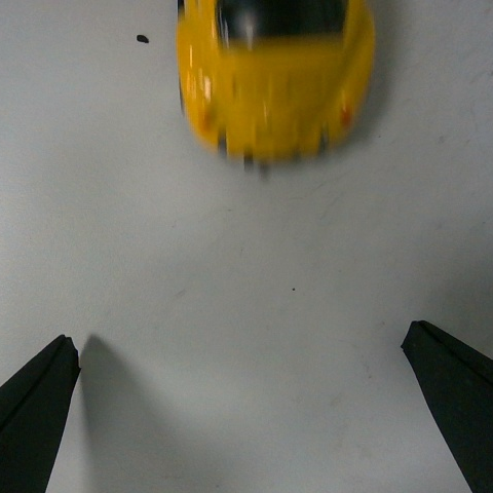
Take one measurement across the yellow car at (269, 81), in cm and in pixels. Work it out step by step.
True size ≈ 4.3 cm
Edge pixels: (180, 81), (368, 81)
Apparent size = 368 − 180 = 188 px
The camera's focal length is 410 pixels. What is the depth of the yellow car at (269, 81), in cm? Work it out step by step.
Depth = focal length × true size / apparent size = 410 × 4.3 / 188 = 9.4 cm
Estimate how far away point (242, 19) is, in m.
0.085
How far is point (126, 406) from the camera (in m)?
0.106
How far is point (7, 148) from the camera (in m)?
0.110
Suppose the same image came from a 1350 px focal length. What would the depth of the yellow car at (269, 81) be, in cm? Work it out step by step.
Depth = focal length × true size / apparent size = 1350 × 4.3 / 188 = 30.9 cm
